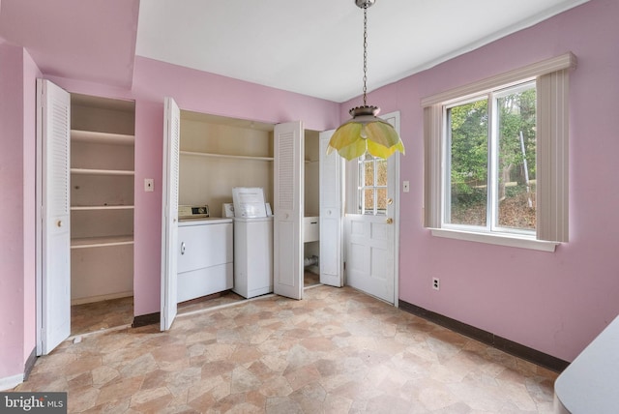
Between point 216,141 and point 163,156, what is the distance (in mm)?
1447

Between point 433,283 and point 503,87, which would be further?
point 433,283

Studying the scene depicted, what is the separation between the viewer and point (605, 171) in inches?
70.6

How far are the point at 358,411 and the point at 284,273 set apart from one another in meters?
2.00

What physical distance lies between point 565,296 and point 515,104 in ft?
4.95

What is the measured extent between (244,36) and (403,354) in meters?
2.88

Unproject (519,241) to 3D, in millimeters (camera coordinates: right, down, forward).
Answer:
(1622, 265, 2176)

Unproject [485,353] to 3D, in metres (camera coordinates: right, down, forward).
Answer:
(1.40, 1.17, 2.24)

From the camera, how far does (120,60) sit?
2.11 m

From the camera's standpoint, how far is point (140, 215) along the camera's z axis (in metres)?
2.71

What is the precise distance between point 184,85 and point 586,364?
337 cm

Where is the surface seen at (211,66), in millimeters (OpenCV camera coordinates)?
(-1010, -1449, 2904)

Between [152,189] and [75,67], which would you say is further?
[152,189]

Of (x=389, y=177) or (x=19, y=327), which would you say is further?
(x=389, y=177)

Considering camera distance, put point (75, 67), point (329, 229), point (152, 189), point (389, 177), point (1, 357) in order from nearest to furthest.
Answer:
point (1, 357), point (75, 67), point (152, 189), point (389, 177), point (329, 229)

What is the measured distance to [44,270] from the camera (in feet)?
7.10

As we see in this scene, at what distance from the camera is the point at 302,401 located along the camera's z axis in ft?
5.56

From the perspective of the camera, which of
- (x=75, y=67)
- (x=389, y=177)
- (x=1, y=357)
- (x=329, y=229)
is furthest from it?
(x=329, y=229)

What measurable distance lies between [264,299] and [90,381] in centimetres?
178

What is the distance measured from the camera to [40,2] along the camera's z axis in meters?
1.44

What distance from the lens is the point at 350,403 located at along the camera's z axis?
168 centimetres

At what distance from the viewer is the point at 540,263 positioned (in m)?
2.09

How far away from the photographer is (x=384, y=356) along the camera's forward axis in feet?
7.17
